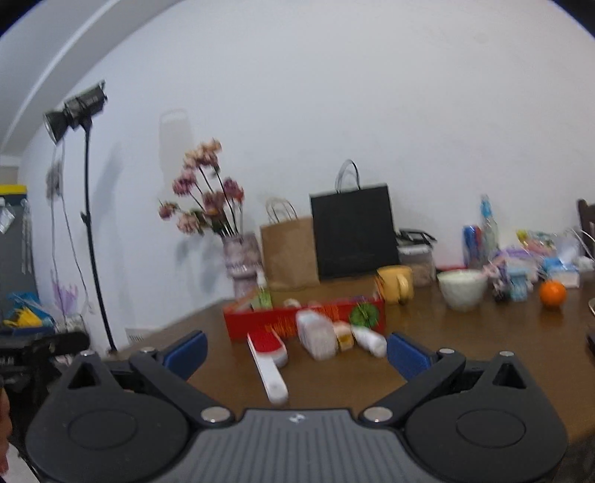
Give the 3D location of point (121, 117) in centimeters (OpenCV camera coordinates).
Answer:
(-102.8, -87.5, 119.2)

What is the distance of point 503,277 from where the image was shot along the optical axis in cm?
57.9

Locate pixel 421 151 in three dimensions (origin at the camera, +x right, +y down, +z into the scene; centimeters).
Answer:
(42.4, -40.3, 82.8)

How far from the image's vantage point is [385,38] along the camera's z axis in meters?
0.774

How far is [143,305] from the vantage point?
51.28 inches

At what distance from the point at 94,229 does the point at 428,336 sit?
178.7 cm

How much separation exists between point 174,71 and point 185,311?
4.054ft

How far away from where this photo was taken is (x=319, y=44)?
852mm

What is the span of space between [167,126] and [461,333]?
4.591ft

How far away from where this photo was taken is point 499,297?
1.722 feet

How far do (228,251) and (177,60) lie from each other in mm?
1103

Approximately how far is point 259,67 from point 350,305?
104.7 centimetres

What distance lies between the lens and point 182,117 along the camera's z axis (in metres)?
1.075

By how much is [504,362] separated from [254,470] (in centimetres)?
8.2

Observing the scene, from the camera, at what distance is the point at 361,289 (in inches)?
28.69

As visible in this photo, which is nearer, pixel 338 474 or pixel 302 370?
pixel 338 474

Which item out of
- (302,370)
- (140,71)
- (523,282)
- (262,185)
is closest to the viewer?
(302,370)

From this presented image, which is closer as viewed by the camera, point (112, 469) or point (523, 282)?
point (112, 469)

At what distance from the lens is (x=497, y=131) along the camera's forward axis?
2.367 ft

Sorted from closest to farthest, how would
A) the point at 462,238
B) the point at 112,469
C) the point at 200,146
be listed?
the point at 112,469 < the point at 200,146 < the point at 462,238

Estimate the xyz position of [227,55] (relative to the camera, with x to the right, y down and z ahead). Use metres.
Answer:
(-0.325, -0.977, 0.966)

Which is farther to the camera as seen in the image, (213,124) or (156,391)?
(213,124)

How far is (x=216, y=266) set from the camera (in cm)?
112.8
